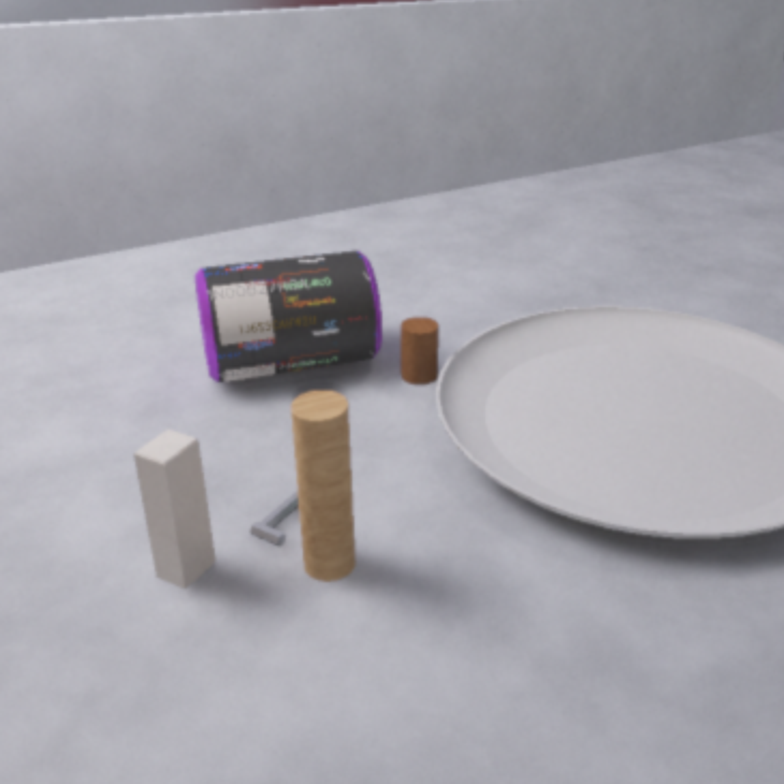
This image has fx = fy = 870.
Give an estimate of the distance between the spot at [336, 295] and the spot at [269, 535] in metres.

~0.17 m

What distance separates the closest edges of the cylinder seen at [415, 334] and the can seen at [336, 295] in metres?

~0.01 m

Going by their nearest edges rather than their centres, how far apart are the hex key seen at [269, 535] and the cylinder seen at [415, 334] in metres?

~0.13 m

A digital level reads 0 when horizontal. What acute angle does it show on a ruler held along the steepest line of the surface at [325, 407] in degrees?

~1°

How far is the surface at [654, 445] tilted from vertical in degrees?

~90°

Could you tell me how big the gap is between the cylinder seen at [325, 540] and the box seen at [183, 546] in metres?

~0.04 m

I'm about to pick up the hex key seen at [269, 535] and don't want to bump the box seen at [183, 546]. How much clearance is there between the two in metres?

~0.02 m

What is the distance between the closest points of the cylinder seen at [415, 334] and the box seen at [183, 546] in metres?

~0.19 m

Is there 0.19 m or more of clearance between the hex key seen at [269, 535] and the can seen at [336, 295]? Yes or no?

no

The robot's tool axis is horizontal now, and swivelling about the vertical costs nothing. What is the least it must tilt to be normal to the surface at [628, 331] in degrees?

~67°

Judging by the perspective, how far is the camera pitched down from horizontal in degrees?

~31°

